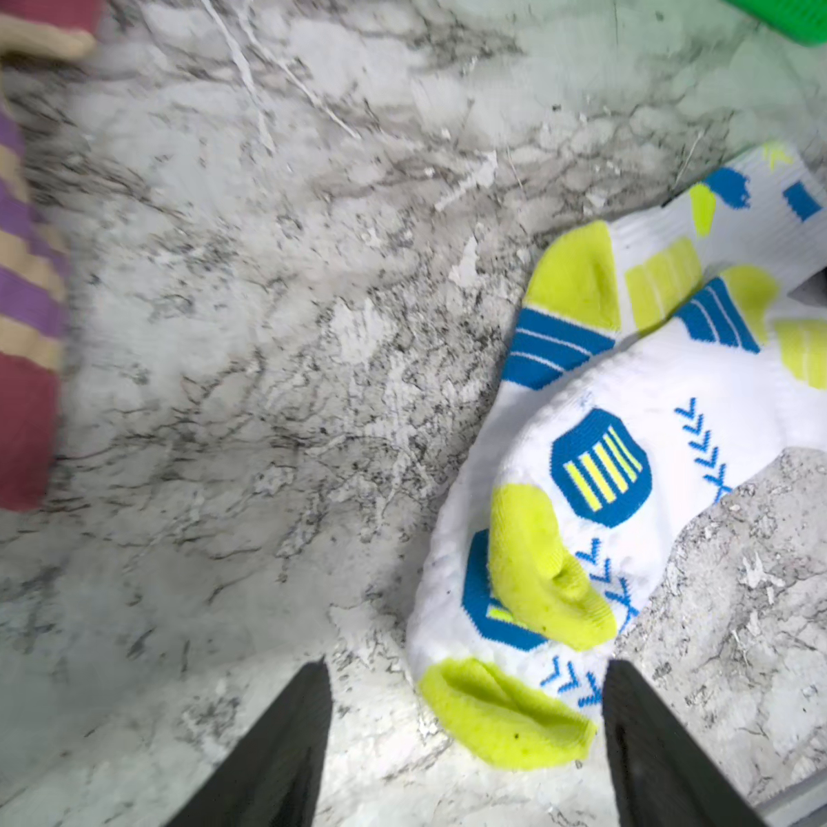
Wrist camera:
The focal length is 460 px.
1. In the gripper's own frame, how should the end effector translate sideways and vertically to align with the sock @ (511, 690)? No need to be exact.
Right: 2 cm, down: 8 cm.
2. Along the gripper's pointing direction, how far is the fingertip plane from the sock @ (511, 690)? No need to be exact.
5 cm.
